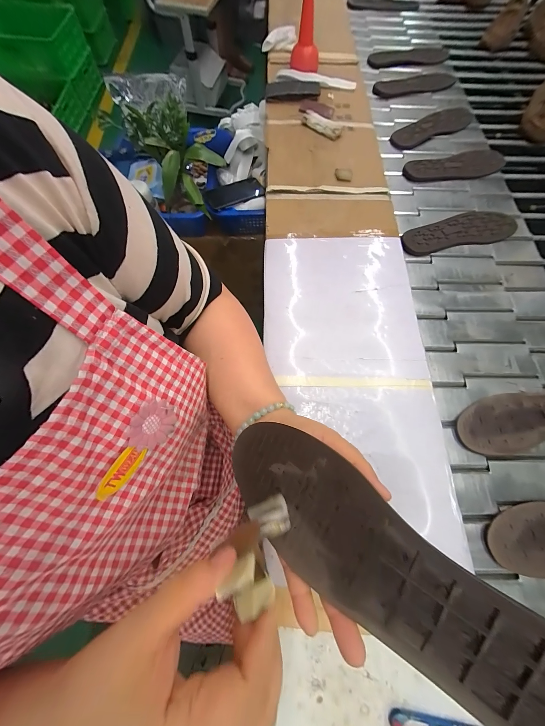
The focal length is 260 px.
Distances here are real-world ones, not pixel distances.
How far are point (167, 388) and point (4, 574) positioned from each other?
0.14 metres

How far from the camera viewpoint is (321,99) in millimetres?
631

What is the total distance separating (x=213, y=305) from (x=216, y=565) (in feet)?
0.80

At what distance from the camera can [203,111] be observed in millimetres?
1652

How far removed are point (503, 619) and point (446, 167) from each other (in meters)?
0.81

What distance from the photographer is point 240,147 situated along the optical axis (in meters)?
0.73

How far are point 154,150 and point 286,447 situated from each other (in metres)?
0.86

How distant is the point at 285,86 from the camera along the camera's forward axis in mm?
645

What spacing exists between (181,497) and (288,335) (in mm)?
261

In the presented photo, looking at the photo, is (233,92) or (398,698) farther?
(233,92)

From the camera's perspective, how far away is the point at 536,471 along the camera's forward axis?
38.0 centimetres

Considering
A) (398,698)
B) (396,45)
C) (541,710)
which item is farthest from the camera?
(396,45)

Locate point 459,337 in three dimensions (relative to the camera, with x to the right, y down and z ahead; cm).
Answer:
(33.4, -4.6, 46.2)

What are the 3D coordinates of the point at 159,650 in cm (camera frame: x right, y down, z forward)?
(-5.9, 15.1, 14.1)

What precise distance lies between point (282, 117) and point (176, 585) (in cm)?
86.7

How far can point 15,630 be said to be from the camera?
0.16 m

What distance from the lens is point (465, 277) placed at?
50.7 centimetres

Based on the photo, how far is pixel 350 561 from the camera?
0.581 ft

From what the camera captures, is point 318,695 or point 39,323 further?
point 318,695

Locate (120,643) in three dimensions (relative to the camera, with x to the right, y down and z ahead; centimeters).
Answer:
(-8.2, 15.3, 14.6)

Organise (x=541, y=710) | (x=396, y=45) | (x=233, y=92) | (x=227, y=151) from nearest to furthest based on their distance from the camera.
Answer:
(x=541, y=710)
(x=227, y=151)
(x=396, y=45)
(x=233, y=92)

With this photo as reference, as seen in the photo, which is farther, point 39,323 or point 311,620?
point 311,620

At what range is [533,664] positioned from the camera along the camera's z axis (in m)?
0.13
